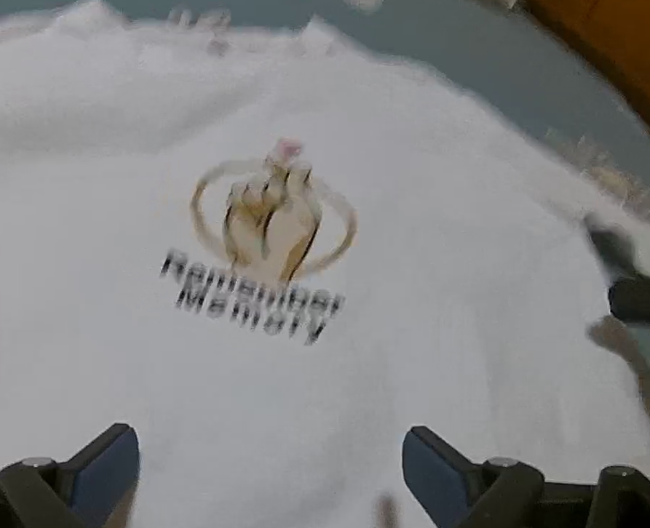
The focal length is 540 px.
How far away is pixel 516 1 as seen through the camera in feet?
3.32

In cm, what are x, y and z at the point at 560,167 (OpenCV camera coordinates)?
(21.0, -8.8, 44.6)

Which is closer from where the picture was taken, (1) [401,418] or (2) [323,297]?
(1) [401,418]

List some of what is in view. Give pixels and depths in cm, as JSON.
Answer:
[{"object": "white printed T-shirt", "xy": [0, 267], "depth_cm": 17.9}]

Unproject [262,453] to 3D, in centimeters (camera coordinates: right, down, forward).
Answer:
(-2.0, 6.3, 17.2)

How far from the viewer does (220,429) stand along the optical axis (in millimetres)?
172

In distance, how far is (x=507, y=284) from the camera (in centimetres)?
28.8

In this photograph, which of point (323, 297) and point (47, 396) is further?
point (323, 297)

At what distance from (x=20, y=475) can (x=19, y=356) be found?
8.5cm

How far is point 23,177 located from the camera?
0.21 metres

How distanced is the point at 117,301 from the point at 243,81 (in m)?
0.19

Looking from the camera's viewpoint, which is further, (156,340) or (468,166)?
(468,166)

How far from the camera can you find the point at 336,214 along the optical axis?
10.69 inches

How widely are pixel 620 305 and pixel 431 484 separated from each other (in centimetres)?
18.8

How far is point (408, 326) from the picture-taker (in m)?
0.24

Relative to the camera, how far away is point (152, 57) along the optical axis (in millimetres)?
320

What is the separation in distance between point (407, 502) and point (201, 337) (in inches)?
3.82

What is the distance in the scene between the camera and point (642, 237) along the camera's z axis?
1.290 ft
